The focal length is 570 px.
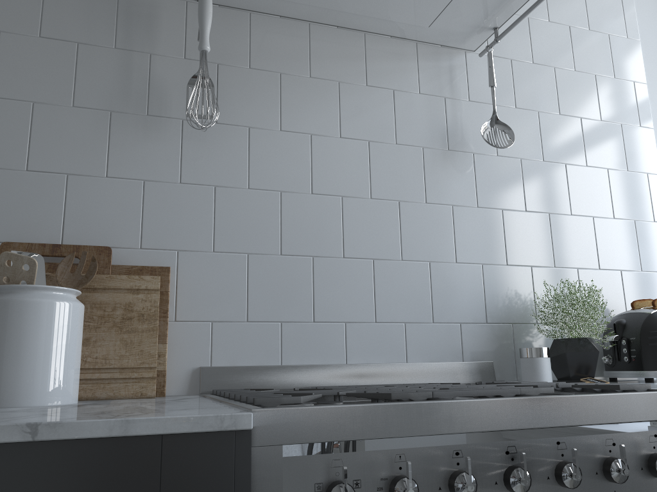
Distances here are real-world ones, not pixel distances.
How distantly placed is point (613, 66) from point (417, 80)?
78 centimetres

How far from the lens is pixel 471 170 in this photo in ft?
5.46

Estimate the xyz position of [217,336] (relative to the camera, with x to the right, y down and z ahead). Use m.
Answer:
(-0.26, 0.21, 1.33)

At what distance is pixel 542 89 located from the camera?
1820mm

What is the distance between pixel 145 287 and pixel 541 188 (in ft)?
3.90

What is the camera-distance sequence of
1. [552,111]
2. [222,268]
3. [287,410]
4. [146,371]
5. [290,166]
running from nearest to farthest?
[287,410] → [146,371] → [222,268] → [290,166] → [552,111]

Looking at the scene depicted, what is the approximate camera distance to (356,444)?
0.77m

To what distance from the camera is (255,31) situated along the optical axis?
1.53 meters

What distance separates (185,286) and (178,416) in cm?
67

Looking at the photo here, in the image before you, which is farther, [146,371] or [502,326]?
[502,326]

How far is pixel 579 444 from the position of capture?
2.88ft

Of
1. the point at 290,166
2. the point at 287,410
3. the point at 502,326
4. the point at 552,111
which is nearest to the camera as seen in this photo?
the point at 287,410

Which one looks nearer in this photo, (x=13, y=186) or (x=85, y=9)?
(x=13, y=186)

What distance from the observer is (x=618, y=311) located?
5.68ft

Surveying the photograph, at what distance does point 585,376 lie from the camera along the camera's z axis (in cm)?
144

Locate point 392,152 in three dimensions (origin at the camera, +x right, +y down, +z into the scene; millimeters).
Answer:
(180, -263, 1591)

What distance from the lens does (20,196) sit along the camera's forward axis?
1.26m

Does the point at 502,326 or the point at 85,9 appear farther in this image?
the point at 502,326

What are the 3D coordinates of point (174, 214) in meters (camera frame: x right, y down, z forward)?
(-0.37, -0.07, 1.36)

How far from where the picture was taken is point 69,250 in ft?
4.04

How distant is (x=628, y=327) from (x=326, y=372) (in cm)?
84

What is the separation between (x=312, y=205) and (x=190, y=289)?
378mm

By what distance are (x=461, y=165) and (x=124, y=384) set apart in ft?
3.54
